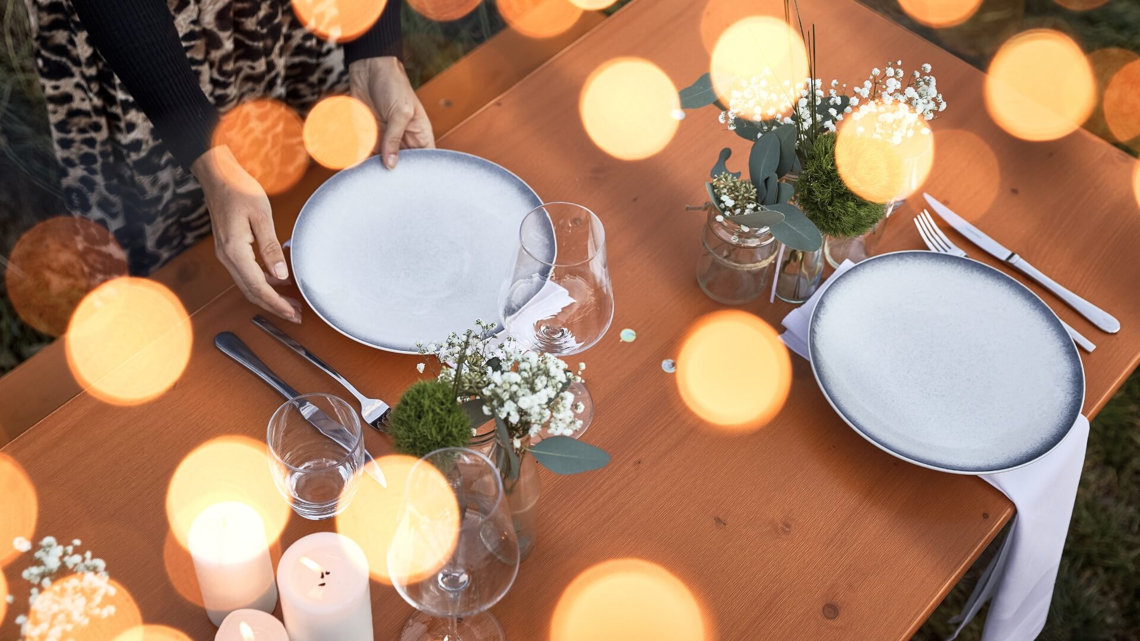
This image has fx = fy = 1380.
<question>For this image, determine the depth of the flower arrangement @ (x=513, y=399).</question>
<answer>around 3.4 feet</answer>
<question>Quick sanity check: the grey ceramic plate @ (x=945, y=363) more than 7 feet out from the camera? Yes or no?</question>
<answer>no</answer>
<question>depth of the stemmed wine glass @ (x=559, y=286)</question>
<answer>around 3.8 feet</answer>
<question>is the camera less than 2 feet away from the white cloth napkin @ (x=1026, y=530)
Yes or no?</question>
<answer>no</answer>
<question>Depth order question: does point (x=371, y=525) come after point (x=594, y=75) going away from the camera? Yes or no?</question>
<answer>no</answer>
